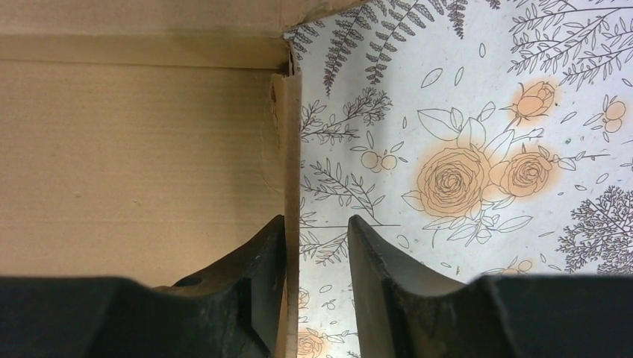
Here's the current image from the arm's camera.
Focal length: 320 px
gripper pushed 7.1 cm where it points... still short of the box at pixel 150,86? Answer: no
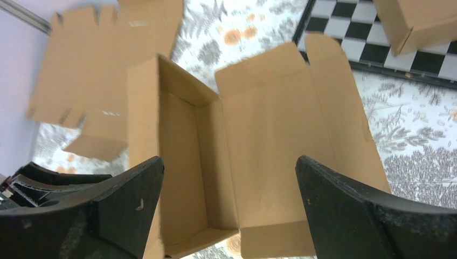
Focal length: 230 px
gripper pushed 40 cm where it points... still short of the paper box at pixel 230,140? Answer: no
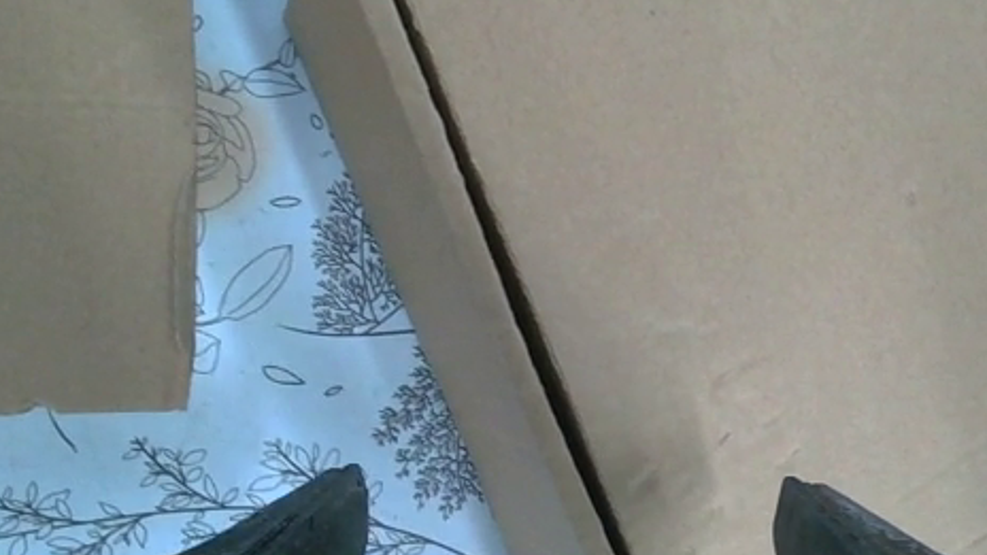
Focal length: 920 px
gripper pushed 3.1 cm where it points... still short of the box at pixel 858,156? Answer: yes
